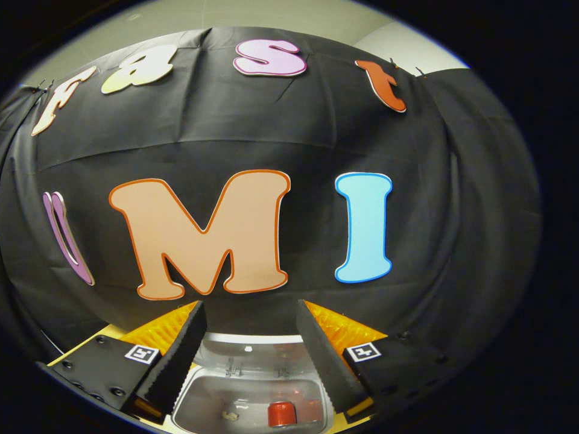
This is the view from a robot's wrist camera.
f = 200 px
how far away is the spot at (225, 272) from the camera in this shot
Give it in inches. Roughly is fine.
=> Around 14 in
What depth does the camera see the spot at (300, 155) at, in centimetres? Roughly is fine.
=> Around 37 cm
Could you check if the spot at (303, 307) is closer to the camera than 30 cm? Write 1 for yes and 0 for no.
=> 1
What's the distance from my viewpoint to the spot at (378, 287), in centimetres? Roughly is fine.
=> Around 44 cm
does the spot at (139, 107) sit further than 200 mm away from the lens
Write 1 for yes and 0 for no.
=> 1
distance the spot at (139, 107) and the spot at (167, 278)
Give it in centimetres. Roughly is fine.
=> Around 43 cm
